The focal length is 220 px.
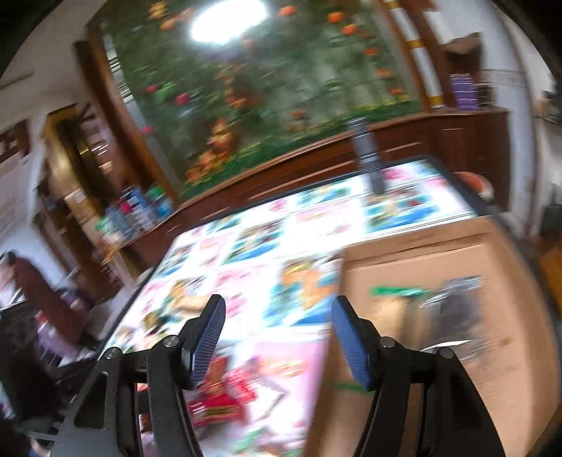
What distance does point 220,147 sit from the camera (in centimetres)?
121.9

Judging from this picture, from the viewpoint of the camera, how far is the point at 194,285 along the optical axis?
0.429 meters

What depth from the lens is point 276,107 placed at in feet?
3.522

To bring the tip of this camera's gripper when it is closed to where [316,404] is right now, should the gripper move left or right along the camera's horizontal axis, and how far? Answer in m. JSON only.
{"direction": "right", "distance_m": 0.029}

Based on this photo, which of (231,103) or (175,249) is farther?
(231,103)

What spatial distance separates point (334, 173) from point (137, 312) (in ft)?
3.761

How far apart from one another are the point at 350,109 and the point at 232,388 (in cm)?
132.4

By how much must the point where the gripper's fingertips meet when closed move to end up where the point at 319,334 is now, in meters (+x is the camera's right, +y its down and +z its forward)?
(0.045, 0.064, 0.091)

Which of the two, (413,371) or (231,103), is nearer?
(413,371)

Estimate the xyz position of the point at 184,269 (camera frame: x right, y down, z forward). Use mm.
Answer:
(-240, 68, 515)

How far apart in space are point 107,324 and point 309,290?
3051 millimetres

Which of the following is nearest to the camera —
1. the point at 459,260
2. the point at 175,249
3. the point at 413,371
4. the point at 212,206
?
the point at 413,371

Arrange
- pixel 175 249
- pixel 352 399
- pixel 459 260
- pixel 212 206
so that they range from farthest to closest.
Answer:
pixel 212 206 > pixel 175 249 > pixel 459 260 > pixel 352 399

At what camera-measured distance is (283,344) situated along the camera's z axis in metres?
0.230

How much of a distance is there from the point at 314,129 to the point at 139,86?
4.160ft

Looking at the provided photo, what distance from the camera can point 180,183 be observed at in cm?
143.7

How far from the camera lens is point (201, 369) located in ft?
0.234

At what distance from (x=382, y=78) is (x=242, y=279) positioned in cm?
129.5

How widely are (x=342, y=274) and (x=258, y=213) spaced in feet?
1.189

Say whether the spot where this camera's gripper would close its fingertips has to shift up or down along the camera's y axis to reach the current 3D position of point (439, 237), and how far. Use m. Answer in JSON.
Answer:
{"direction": "up", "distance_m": 0.042}

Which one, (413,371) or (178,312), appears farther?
(178,312)

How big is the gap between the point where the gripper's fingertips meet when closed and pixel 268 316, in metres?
0.158

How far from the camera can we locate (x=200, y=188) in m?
1.404

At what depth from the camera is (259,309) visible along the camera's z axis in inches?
11.51

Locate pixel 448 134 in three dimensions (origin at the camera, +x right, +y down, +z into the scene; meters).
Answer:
(0.970, -0.616, 0.821)

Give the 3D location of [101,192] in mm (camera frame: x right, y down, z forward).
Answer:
(-1823, -516, 1635)

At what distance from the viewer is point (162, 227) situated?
146.2 cm
